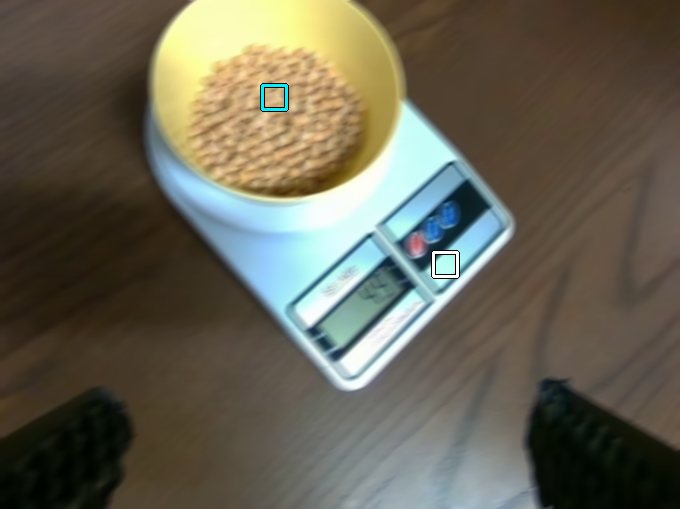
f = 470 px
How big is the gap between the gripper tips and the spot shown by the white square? 8.0 in
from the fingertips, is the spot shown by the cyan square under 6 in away No
